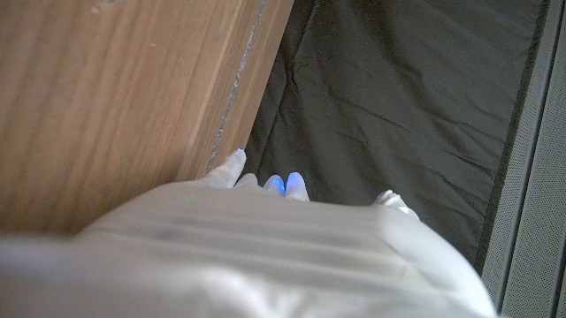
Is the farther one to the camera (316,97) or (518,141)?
(518,141)

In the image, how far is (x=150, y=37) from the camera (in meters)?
0.114

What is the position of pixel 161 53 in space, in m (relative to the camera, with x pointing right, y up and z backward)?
(-0.080, 0.066, -0.126)

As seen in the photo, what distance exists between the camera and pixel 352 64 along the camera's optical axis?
595 mm

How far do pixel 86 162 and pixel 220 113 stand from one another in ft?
0.589

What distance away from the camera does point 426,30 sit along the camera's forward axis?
2.064 feet

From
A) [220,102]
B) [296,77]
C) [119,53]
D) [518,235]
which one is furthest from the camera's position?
[518,235]

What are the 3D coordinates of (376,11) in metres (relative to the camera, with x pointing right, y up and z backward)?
(0.276, 0.437, -0.608)

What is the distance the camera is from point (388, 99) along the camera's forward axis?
23.92 inches

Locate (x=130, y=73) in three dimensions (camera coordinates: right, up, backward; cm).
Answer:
(-8.6, 4.7, -10.8)

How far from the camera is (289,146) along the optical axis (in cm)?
56.5

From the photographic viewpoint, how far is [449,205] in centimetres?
62.5

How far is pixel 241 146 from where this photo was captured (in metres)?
0.477

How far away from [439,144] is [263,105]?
56.4cm

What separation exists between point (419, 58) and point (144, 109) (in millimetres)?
766

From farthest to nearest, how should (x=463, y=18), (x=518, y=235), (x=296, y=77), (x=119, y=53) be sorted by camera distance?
(x=518, y=235) > (x=463, y=18) > (x=296, y=77) > (x=119, y=53)

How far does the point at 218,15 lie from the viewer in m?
0.180

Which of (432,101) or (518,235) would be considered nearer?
(432,101)

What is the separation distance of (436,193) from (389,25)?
506 mm

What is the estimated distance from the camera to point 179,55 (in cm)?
14.4

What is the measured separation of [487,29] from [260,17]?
0.820 meters

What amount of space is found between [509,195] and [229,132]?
5.444 ft

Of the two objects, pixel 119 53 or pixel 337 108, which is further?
pixel 337 108
